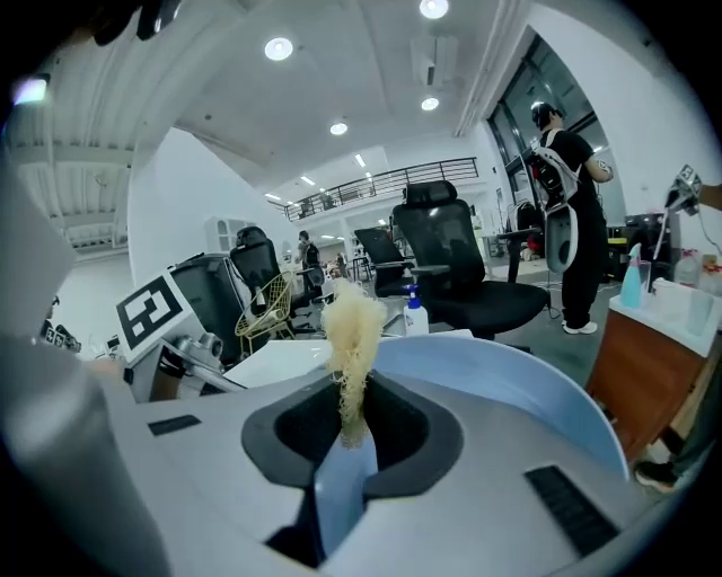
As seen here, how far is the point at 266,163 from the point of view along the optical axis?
16.915ft

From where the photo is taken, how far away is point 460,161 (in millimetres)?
4171

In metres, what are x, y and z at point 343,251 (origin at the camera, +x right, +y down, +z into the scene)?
(-0.607, -1.314, 6.000)

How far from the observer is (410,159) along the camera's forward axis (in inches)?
182.39

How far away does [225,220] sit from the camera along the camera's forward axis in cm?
228.8

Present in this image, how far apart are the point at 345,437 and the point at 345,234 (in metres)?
6.205

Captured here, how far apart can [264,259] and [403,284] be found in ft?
3.741

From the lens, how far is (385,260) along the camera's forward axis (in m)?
1.420

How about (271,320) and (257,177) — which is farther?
(257,177)

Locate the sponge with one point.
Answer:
(350, 337)

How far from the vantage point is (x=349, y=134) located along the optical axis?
4314 mm

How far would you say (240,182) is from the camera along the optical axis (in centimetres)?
274.7

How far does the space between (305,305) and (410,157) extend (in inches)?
227.15

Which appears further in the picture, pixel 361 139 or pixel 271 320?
pixel 361 139

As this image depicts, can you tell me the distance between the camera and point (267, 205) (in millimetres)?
3519

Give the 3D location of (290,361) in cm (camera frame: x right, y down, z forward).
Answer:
(-21.2, 22.1, 47.2)

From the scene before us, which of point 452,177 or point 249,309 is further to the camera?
point 452,177

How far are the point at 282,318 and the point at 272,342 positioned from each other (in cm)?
42.6
